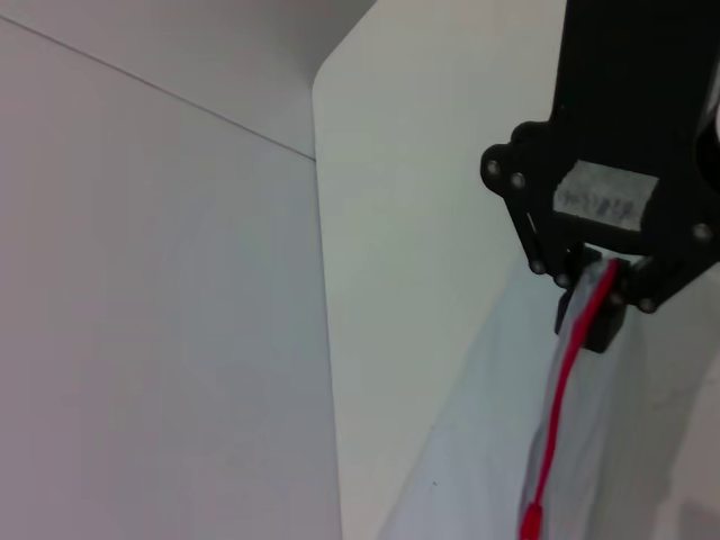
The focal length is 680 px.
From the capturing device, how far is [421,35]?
47.2cm

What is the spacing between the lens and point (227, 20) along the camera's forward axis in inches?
21.11

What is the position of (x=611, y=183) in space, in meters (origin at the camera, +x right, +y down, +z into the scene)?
(0.050, -0.017, 0.134)

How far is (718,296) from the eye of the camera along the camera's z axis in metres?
0.256

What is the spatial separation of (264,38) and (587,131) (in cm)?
46.9

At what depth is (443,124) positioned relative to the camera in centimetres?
43.8

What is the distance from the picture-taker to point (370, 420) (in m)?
0.476

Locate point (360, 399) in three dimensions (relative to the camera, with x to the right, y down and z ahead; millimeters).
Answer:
(6, 91, 487)

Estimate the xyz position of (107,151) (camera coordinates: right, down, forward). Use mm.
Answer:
(-159, -79, 447)

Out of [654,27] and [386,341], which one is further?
[386,341]

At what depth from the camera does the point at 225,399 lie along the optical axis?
46.3cm

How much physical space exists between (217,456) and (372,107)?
0.273 m

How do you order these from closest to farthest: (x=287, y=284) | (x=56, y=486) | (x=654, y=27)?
1. (x=654, y=27)
2. (x=56, y=486)
3. (x=287, y=284)

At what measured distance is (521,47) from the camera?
15.11 inches

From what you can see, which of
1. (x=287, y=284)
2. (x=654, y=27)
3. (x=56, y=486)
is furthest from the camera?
(x=287, y=284)

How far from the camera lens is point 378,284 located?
48.3 centimetres

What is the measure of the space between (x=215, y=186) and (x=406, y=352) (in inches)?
7.25

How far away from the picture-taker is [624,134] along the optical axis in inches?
4.98

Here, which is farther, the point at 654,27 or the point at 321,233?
the point at 321,233

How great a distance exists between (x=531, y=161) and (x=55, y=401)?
1.109ft

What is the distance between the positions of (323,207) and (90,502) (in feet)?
0.923

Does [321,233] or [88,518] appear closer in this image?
[88,518]

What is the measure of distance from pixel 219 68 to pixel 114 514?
12.66 inches
